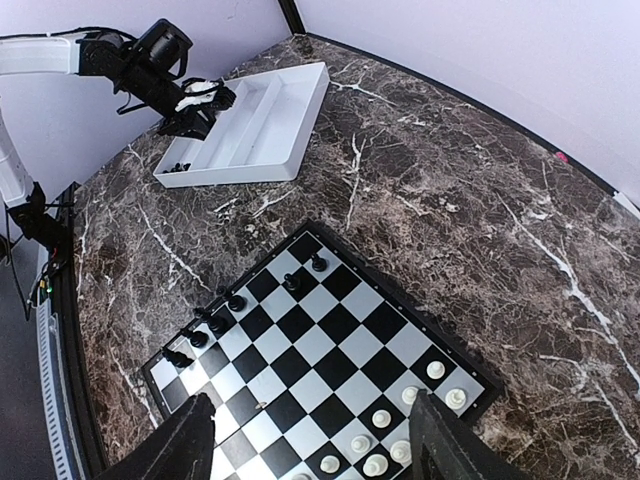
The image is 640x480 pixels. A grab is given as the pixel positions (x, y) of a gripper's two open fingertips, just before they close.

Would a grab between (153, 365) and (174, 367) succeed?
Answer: No

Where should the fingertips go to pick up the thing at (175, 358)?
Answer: [[173, 341], [181, 374]]

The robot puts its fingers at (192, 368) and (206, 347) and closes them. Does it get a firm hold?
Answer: No

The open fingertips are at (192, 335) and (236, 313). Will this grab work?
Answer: Yes

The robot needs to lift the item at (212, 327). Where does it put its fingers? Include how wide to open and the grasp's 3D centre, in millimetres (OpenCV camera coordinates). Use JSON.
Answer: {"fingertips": [[206, 347], [221, 299]], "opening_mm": 57, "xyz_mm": [-105, 90, 358]}

